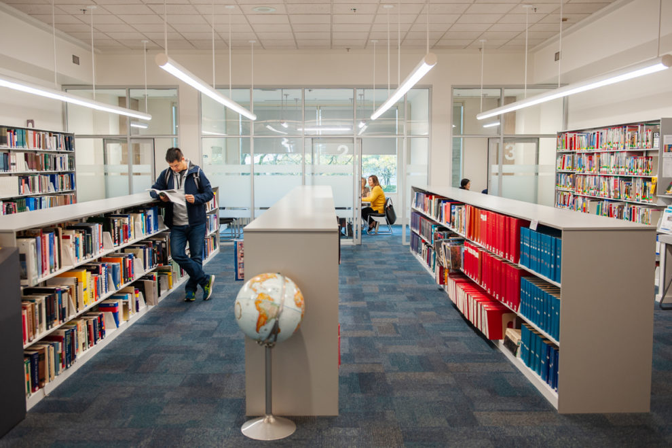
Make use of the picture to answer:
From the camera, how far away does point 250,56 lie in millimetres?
10047

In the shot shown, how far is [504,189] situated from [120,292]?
25.4ft

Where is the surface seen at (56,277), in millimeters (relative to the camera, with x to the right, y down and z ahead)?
(-2071, 397, 3852)

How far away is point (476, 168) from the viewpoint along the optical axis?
1145 cm

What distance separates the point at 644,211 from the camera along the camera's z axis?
662cm

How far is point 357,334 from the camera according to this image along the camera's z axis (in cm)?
470

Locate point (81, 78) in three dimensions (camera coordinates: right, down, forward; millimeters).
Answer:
(-4654, -2652, 9508)

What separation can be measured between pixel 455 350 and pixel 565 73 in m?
6.60

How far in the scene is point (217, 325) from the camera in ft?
16.1

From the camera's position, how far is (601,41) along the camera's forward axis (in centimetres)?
759

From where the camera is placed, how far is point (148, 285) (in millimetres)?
5312

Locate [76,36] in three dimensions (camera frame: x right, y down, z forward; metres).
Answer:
(-4.41, -3.18, 8.84)

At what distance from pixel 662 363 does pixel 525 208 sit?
60.2 inches

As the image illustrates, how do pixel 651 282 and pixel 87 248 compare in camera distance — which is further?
pixel 87 248

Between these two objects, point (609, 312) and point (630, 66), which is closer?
point (609, 312)

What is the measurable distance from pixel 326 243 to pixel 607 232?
5.40 feet

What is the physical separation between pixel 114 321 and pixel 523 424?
335cm

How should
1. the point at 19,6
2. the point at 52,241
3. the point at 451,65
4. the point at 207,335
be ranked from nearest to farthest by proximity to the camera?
the point at 52,241 → the point at 207,335 → the point at 19,6 → the point at 451,65

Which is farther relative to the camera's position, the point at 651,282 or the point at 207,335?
the point at 207,335

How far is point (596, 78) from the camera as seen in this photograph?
516cm

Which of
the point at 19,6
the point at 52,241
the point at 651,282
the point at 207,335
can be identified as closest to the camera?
the point at 651,282

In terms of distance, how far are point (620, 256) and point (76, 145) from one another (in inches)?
396

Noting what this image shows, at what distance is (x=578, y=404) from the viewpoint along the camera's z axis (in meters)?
3.13
